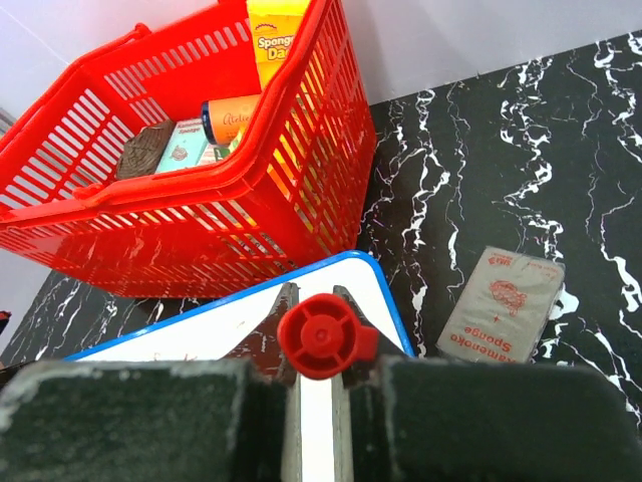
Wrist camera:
The difference in camera distance, point [343, 67] minus point [513, 277], is 6 cm.
The z-distance from the camera to point [32, 271] is 75 cm.
In this image, the depth of point [482, 210] is roughly 43 cm.
Relative to the camera, point [429, 232] sits at a depth of 44 cm.
